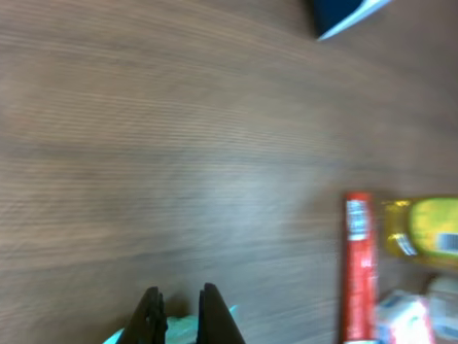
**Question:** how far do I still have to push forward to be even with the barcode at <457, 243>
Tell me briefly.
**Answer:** 145 mm in the pointing direction.

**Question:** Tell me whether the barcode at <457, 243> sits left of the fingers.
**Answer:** No.

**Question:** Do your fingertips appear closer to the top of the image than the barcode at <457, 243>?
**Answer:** No.

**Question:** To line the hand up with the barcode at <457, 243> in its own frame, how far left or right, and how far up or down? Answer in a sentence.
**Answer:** Go 218 mm right and 84 mm down.

